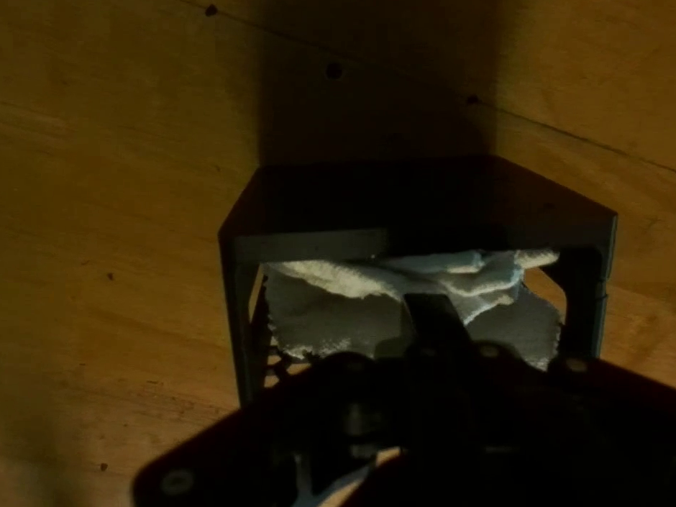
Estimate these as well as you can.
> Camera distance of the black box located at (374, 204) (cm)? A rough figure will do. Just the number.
21
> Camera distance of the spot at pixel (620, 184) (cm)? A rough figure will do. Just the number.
31
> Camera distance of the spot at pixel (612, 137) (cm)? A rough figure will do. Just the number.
30
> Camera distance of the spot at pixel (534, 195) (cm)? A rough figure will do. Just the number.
21
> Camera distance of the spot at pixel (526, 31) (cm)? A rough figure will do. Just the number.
28
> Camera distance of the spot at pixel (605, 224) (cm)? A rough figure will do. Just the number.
18
